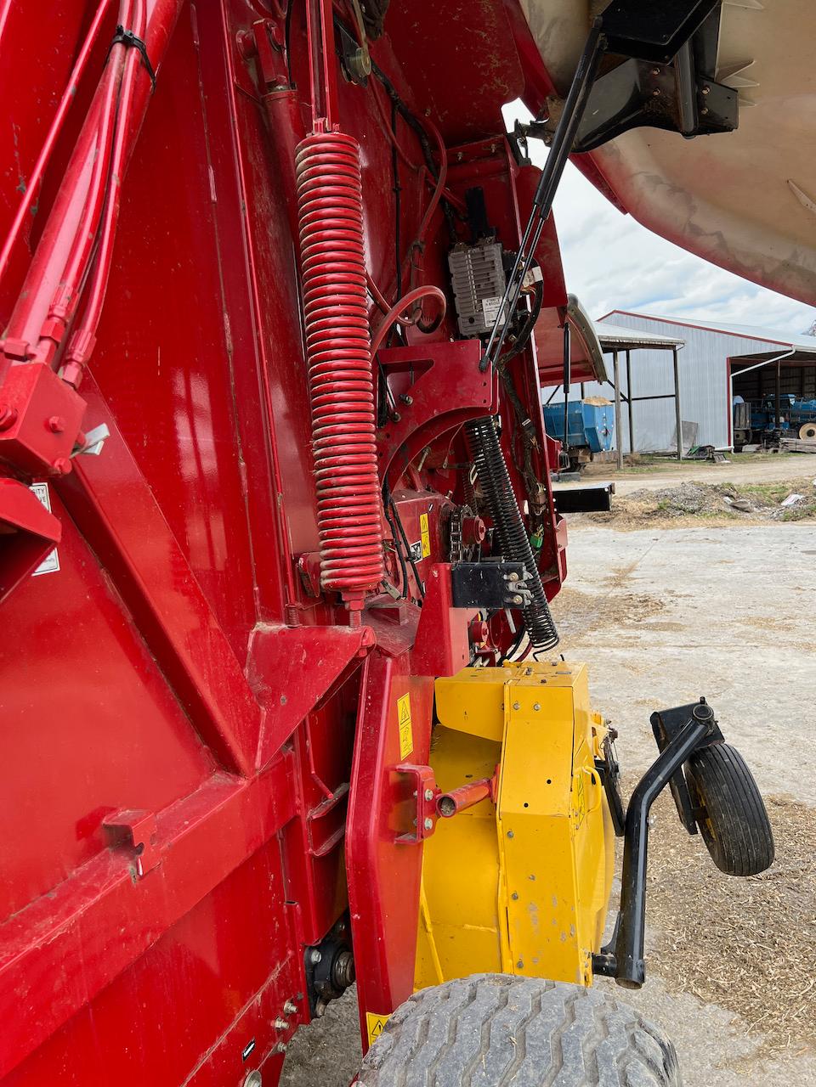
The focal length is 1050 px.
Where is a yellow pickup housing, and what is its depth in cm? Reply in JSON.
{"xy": [523, 836], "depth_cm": 185.0}
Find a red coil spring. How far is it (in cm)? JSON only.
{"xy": [341, 364], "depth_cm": 149.2}
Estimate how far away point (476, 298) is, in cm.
232.9
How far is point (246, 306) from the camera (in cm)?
150.1
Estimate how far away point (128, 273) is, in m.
1.328
